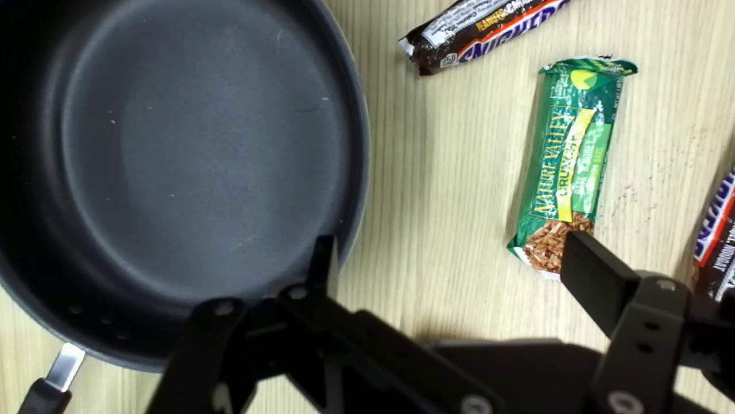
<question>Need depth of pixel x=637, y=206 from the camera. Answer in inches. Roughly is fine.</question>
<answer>10 inches</answer>
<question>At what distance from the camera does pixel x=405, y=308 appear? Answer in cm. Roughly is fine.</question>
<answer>30 centimeters</answer>
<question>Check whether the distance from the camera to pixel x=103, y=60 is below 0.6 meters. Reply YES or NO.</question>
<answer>YES</answer>
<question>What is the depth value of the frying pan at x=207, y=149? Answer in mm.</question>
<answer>306 millimeters</answer>
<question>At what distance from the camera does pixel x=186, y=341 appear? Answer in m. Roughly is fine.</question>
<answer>0.09 meters</answer>
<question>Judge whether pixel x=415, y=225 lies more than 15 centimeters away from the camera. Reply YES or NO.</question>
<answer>YES</answer>
